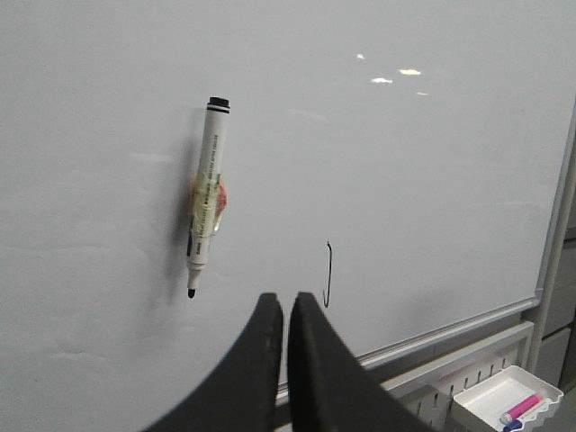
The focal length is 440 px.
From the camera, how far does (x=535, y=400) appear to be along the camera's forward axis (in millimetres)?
695

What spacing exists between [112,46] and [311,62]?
0.518ft

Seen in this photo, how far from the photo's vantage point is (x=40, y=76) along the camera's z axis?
23.8cm

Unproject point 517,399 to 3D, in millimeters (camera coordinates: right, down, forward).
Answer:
(353, 311, 693)

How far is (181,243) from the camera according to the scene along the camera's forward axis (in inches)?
12.05

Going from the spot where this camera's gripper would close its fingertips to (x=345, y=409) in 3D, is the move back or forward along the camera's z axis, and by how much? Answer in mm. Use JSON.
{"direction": "back", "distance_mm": 50}

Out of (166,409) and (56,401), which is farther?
(166,409)

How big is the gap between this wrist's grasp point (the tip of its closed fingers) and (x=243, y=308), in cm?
23.9

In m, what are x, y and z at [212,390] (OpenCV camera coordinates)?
(-0.012, 0.030, 0.071)

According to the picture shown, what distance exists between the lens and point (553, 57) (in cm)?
60.9

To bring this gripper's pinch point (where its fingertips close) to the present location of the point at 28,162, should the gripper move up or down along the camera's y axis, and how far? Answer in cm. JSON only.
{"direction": "up", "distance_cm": 5.2}

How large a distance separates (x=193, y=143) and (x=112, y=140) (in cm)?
5.3

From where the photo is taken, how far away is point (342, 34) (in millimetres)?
373

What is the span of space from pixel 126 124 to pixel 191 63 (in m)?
0.06

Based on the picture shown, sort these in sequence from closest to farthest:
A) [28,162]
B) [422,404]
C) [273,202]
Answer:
[28,162]
[273,202]
[422,404]

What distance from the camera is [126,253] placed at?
0.917ft

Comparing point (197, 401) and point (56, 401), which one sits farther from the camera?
point (56, 401)

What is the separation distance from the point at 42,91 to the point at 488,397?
72.4 centimetres

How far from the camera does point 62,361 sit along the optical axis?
0.27m

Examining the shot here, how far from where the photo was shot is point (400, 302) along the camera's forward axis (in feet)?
1.63

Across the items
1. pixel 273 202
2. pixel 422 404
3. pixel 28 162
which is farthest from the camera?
pixel 422 404

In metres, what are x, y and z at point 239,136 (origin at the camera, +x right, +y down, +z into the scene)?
(-0.036, -0.045, 0.323)

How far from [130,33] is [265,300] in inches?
8.54

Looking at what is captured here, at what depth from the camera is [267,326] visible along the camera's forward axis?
9.2 centimetres

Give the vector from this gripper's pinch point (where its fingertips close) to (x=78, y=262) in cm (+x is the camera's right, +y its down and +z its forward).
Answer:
(-12.3, 0.5, 14.7)

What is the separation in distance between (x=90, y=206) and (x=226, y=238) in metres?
0.10

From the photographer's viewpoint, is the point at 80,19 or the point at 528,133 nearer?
the point at 80,19
